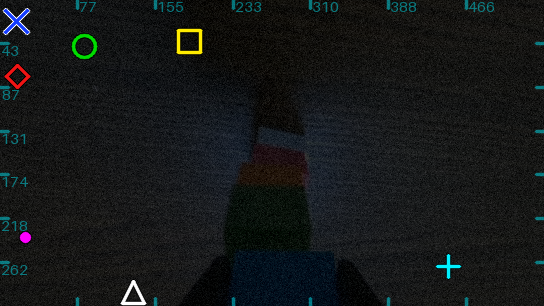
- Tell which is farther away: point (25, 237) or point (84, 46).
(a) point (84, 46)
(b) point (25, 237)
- b
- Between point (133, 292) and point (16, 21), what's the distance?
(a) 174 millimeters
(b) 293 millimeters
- a
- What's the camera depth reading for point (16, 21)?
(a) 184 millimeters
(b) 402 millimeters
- a
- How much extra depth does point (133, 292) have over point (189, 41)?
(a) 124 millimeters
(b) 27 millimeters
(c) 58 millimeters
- c
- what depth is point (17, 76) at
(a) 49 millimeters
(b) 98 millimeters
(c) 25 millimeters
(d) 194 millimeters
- d
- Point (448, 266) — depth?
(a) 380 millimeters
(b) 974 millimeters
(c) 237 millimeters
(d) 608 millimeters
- c
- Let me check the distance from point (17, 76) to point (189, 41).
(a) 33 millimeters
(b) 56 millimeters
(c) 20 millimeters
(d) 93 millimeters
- d
